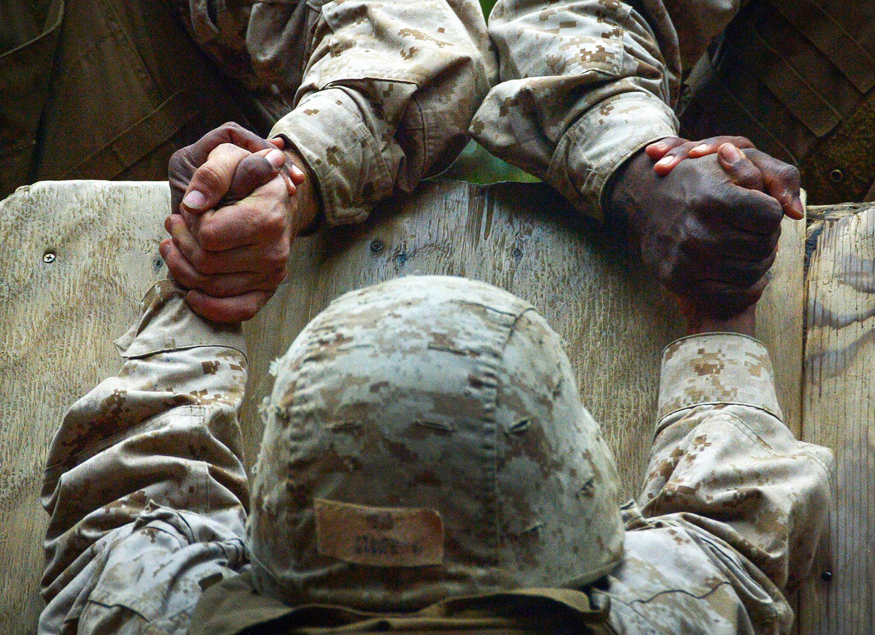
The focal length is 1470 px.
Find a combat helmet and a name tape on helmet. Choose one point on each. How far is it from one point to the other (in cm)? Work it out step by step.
Combat helmet: pixel (428, 455), depth ≈ 97.9 cm
Name tape on helmet: pixel (379, 534), depth ≈ 97.4 cm
Offset across the image ≈ 6.2 cm
Depth offset = 97.9 - 97.4 = 0.5 cm
Total distance = √(offset across the image² + depth offset²) = √(6.2² + 0.5²) = 6.2 cm
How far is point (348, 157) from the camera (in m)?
1.458
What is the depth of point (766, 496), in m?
1.173
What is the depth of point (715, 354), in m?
1.306
